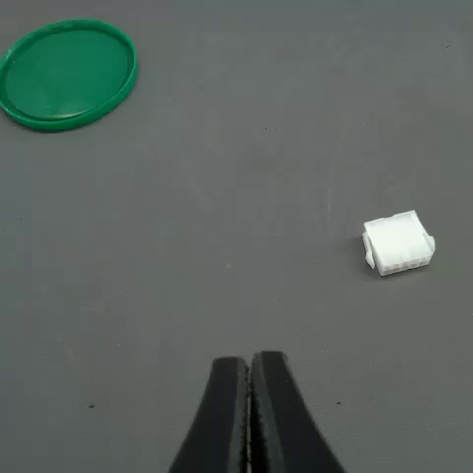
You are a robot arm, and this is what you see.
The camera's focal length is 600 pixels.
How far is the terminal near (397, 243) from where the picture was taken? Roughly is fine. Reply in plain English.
Along the camera's viewing axis, the terminal near (397, 243) is 28 cm out.
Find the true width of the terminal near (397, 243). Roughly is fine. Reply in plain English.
The true width of the terminal near (397, 243) is 3 cm.
